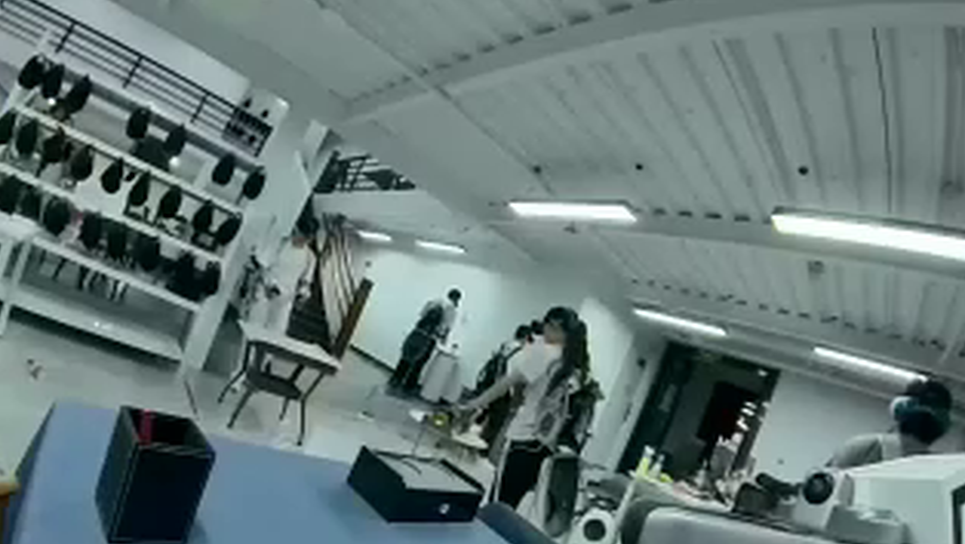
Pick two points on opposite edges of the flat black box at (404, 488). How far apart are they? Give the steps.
Physical span ≈ 26.3 cm
Opposite edges: (348, 478), (481, 502)
Span in pixels = √((481 − 348)² + (502 − 478)²) = 135 px
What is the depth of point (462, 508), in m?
0.87
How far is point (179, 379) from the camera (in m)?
3.27
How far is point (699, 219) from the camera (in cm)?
337.8
